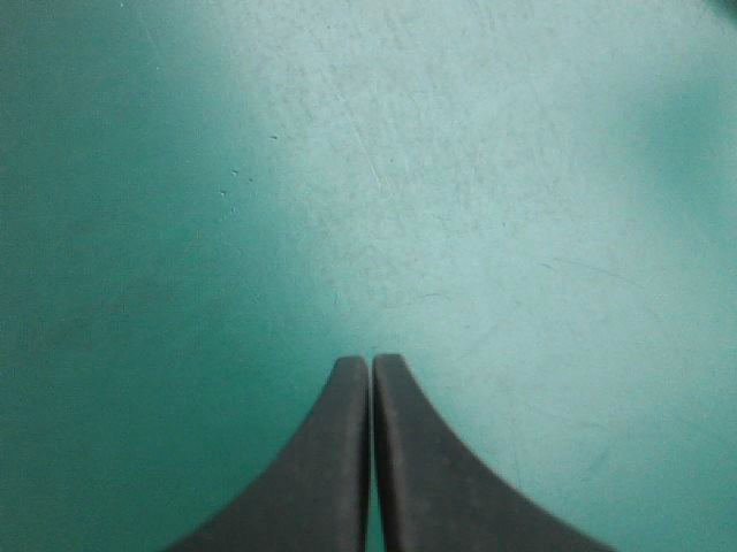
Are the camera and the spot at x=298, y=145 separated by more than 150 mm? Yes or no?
yes
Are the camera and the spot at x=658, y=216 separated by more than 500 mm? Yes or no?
no
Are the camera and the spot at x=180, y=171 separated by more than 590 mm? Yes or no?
no
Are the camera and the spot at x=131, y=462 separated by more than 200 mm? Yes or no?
yes
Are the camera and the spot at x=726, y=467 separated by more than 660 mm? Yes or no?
no
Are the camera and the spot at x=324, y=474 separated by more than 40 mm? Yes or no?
yes
